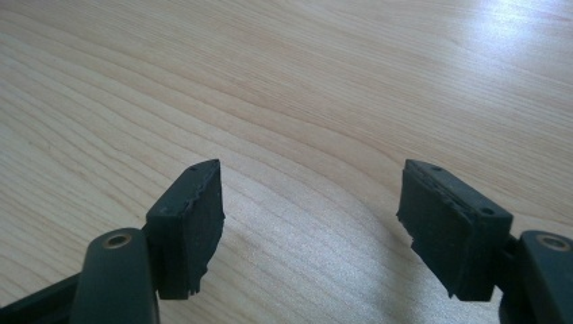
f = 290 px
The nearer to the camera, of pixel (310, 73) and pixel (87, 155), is pixel (87, 155).
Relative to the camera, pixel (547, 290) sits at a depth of 0.05 metres.
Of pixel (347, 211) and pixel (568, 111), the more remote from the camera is pixel (568, 111).
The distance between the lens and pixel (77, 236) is 0.13 metres.
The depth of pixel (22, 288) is 0.11 metres.
